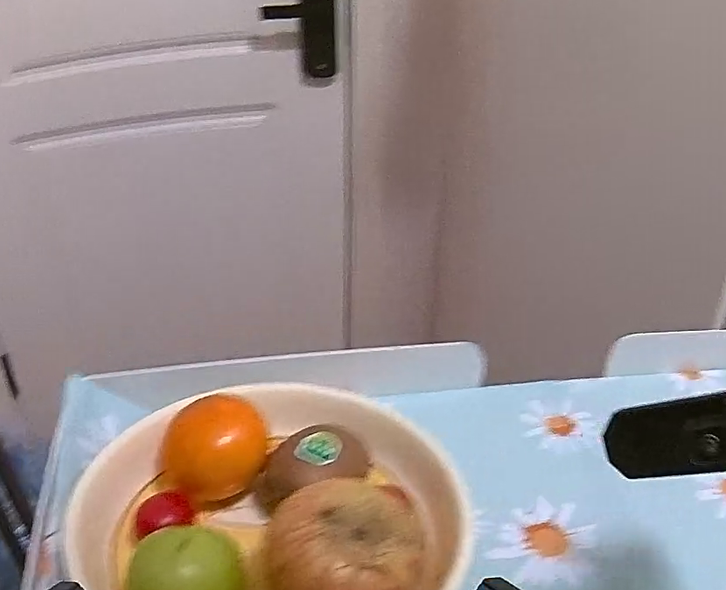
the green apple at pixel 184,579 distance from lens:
9 inches
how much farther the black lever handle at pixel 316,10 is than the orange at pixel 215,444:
31 inches
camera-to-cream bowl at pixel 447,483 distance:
13 inches
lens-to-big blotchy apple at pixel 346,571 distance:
9 inches
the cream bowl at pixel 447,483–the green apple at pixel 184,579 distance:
6 inches
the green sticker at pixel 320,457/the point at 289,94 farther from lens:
the point at 289,94
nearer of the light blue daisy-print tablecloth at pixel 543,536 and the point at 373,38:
the light blue daisy-print tablecloth at pixel 543,536
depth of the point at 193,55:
44 inches
